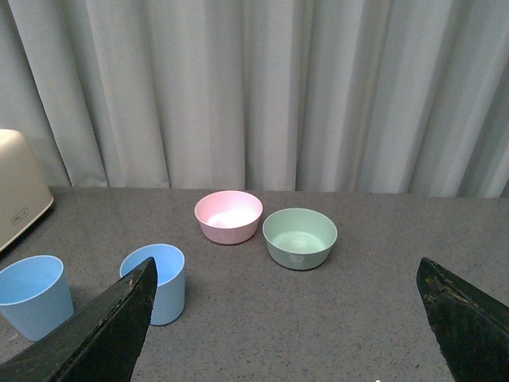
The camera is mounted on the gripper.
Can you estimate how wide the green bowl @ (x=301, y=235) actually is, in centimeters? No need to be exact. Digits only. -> 11
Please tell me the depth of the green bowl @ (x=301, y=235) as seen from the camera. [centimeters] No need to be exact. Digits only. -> 56
